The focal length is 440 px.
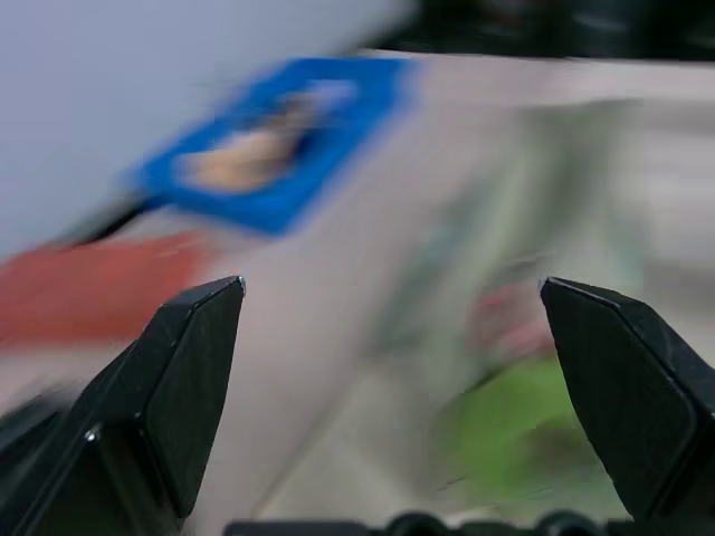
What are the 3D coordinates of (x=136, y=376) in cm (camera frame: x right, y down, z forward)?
(-3.2, 1.5, 6.2)

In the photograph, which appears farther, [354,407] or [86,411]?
[354,407]

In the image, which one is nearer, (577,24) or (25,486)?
(25,486)

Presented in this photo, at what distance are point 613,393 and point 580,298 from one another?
0.067 feet

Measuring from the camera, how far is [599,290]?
8.8cm

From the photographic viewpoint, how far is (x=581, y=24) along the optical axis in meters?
0.93

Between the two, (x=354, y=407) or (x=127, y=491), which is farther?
(x=354, y=407)

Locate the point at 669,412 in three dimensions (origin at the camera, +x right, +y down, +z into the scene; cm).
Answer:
(4.5, 2.1, 6.3)

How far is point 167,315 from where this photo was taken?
0.07 metres

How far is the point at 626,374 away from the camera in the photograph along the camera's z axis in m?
0.07

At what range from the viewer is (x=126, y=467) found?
59 mm

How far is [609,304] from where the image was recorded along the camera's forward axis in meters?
0.08

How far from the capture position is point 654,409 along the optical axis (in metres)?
0.07

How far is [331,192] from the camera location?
20.91 inches

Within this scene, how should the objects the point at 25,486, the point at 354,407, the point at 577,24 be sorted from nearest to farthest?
the point at 25,486 < the point at 354,407 < the point at 577,24

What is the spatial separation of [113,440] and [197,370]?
1.8cm

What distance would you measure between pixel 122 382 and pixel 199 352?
0.01m

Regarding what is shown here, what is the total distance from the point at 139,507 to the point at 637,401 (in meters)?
0.08

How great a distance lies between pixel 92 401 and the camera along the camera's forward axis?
0.06 meters

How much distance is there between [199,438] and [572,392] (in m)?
0.07

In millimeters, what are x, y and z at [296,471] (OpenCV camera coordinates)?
(-42, 139, 300)

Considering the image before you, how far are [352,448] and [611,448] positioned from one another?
0.24 metres

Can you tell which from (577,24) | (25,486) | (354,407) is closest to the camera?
(25,486)
